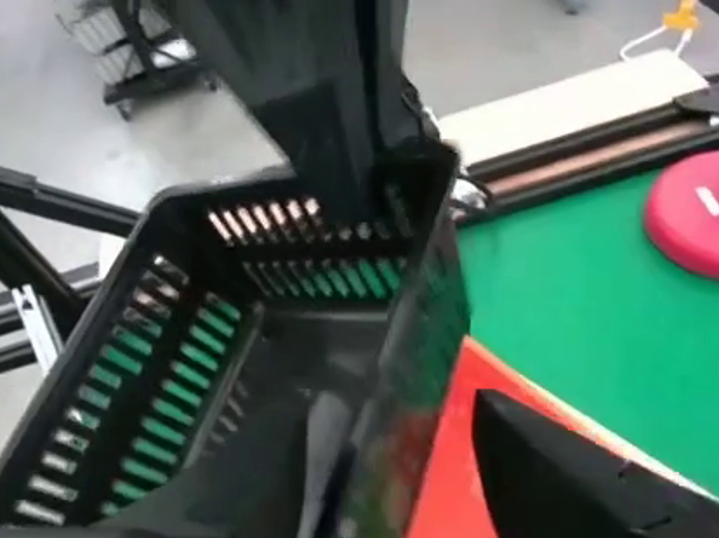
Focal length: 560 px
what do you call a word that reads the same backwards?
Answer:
a palindrome
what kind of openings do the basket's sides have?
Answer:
rows of narrow slots
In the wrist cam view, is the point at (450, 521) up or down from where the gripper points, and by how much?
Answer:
Target offset 13.4 cm down.
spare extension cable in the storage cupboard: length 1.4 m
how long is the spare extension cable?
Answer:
1.4 m
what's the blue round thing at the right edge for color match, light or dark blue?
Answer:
neither, it's pinkish red
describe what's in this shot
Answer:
A black slotted plastic basket sits over a green and red surface with a dark gripper part reaching in, a pinkish-red round object at the right, and a grey floor behind.
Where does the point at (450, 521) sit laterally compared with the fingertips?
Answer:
Approximately 4.6 cm to the right.
